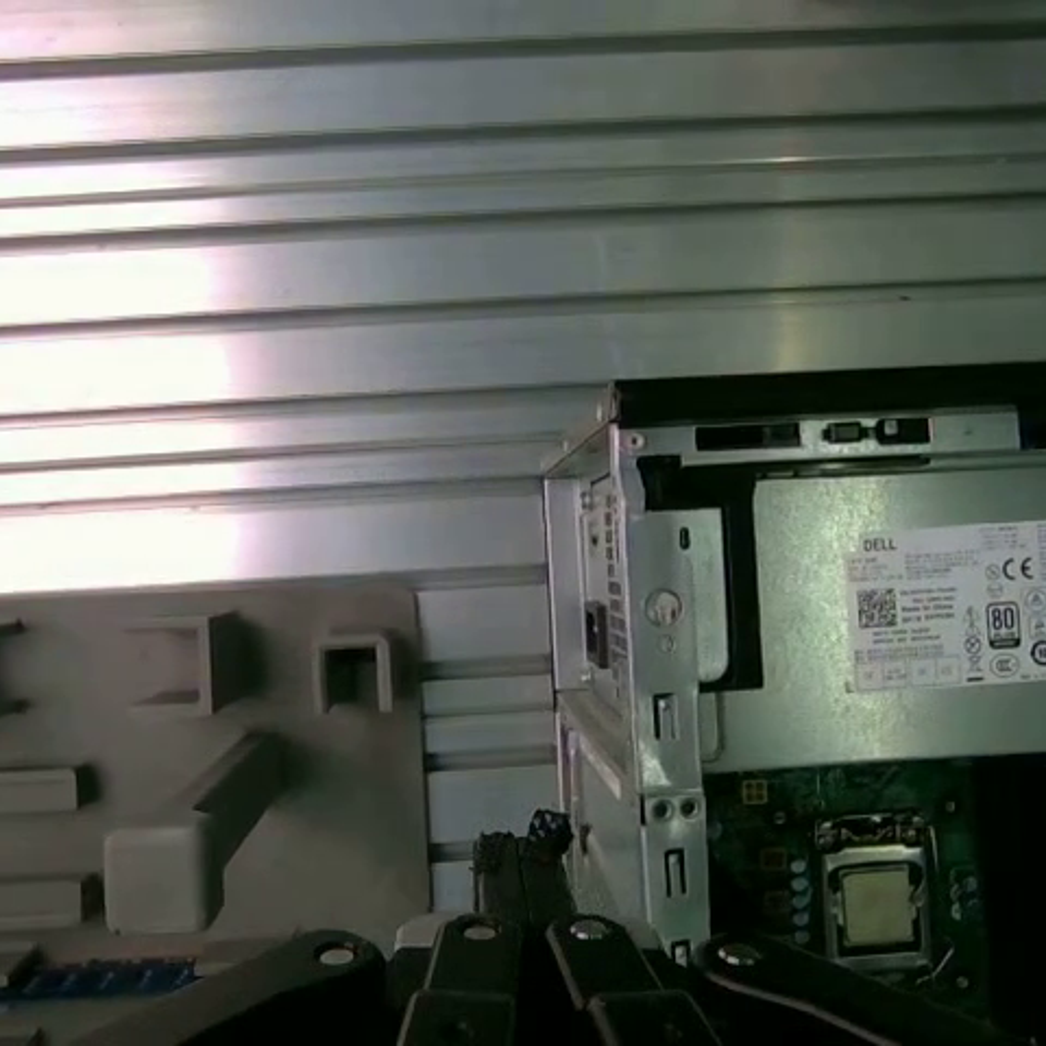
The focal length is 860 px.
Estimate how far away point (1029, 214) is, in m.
0.39
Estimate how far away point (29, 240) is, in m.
0.38
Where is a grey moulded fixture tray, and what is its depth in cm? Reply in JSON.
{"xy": [184, 796], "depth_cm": 26.8}
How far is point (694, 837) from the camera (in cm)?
21.0
